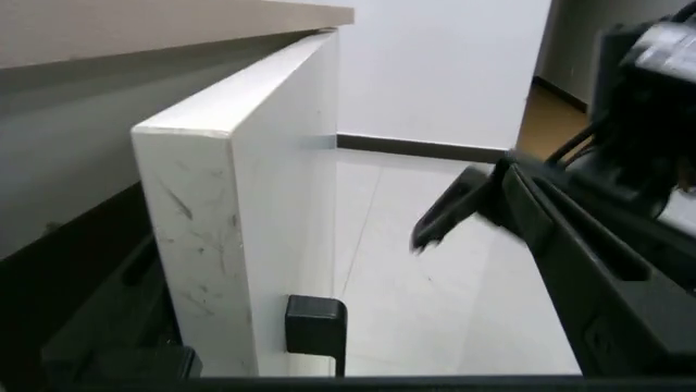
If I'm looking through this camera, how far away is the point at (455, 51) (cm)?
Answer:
157.4cm
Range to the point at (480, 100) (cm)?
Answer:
168.1cm
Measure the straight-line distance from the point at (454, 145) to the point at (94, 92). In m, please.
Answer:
1.779m
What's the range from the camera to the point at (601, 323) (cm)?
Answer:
8.6cm
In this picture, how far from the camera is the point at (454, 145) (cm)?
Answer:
178.1cm
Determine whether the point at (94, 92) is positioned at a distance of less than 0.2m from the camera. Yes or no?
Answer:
yes
